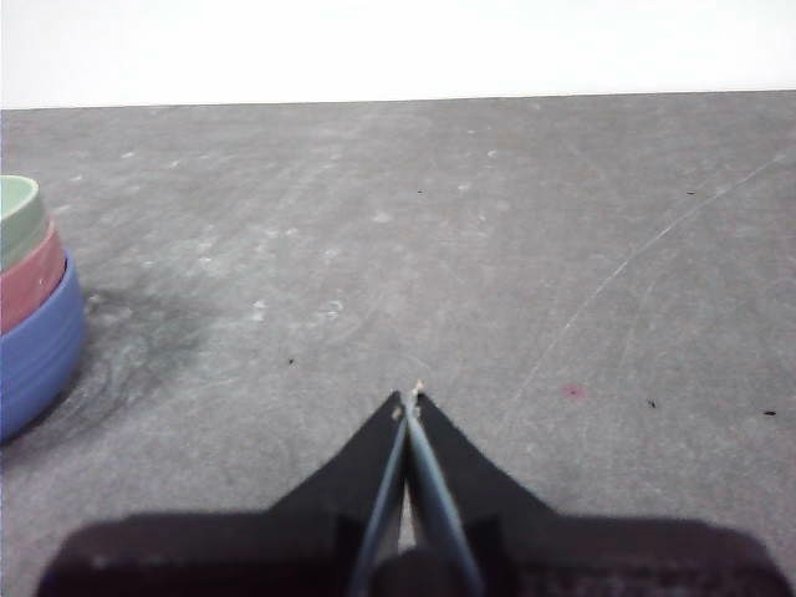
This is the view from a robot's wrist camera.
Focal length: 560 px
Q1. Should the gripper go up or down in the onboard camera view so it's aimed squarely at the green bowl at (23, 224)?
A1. Up

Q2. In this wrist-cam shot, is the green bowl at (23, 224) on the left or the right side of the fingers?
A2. Left

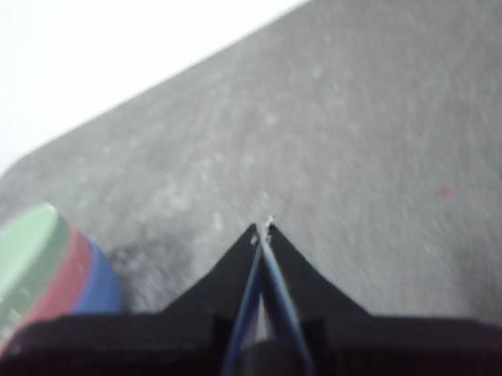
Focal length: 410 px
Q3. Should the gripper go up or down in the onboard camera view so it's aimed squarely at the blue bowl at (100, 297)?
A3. Down

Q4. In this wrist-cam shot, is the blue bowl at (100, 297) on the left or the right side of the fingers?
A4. Left

